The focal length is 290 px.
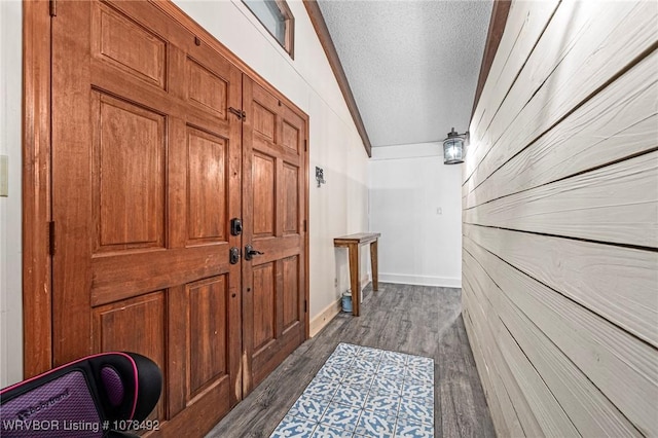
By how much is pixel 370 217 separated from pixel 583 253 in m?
4.48

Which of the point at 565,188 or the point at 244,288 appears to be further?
the point at 244,288

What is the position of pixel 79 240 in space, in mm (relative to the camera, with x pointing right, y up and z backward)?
(-850, -72, -983)

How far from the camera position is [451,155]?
3.81 metres

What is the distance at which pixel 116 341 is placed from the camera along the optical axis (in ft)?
3.67

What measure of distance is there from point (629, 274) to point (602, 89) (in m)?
0.38

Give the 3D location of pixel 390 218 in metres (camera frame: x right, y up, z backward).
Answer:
(1.07, 0.01, -5.04)

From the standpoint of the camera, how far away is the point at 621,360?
21.2 inches

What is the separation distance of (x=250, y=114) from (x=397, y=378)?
6.76 feet

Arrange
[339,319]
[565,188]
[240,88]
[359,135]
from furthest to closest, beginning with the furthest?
[359,135] → [339,319] → [240,88] → [565,188]

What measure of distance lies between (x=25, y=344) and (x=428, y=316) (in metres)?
3.29

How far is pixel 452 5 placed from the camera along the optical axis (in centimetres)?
256

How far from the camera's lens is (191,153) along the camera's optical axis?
1.45 meters

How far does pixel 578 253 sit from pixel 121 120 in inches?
61.8

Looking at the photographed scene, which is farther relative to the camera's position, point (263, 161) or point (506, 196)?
point (263, 161)

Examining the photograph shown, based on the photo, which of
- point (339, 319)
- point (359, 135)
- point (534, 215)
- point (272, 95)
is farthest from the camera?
point (359, 135)

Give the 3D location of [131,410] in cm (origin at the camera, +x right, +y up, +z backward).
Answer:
(-58, -56, -85)

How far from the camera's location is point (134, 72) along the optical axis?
1.19m

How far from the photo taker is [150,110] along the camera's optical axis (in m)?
1.25

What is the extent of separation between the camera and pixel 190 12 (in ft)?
4.69

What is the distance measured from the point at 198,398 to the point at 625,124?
1.87 meters

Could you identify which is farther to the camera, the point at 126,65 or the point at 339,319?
the point at 339,319

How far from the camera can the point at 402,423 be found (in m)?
1.59
